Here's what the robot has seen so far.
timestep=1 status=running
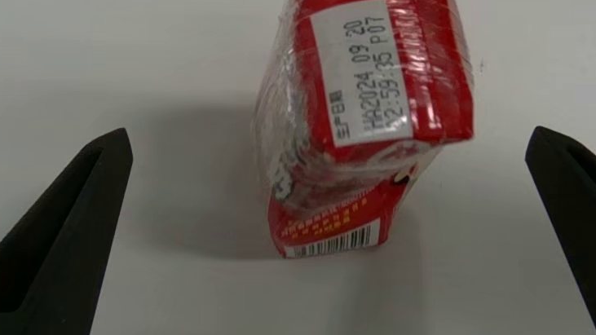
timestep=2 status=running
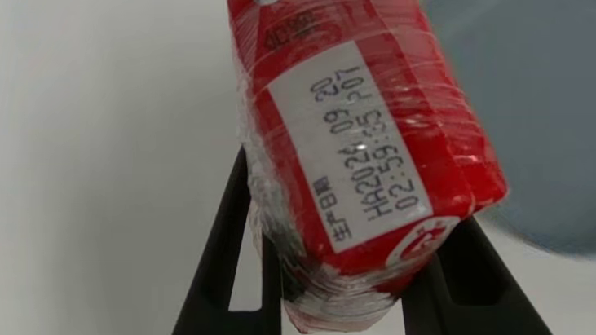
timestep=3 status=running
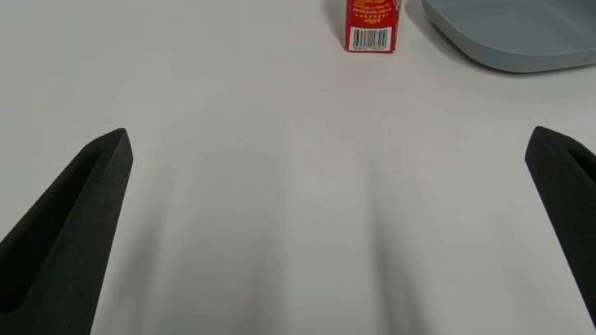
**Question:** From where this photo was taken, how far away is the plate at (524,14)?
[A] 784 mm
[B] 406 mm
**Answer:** B

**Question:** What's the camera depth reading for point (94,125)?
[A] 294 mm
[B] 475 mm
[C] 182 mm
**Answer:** A

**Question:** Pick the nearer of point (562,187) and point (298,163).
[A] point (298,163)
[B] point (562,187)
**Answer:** B

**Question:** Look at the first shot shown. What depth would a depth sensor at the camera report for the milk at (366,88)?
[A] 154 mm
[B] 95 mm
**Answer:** B

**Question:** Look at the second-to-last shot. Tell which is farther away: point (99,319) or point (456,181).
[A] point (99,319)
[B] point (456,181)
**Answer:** A

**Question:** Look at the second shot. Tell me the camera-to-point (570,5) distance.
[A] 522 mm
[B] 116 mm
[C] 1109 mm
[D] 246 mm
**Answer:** D

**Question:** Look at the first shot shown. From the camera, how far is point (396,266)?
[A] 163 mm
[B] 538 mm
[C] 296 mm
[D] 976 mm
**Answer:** A

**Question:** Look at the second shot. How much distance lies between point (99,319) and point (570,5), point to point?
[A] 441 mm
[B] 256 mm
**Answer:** B

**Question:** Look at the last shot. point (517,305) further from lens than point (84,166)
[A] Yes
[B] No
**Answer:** A

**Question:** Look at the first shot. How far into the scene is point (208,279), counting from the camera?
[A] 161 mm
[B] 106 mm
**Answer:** A

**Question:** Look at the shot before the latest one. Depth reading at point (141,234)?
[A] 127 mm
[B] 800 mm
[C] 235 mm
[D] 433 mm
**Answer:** C

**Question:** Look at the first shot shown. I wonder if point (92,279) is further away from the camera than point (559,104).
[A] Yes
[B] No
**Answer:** B

